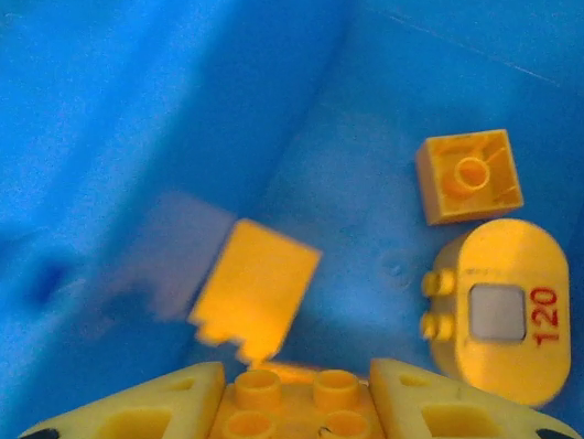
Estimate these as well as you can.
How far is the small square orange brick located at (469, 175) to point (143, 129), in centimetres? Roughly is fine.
Around 13cm.
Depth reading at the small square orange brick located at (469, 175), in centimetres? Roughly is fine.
Looks like 17cm.
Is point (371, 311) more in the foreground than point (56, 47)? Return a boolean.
true
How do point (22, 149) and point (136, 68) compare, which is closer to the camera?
I'd say point (136, 68).
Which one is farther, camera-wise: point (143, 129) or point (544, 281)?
That would be point (544, 281).
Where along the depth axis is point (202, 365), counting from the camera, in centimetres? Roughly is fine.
Looks like 9cm.
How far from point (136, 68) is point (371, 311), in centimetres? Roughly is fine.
That's roughly 13cm.
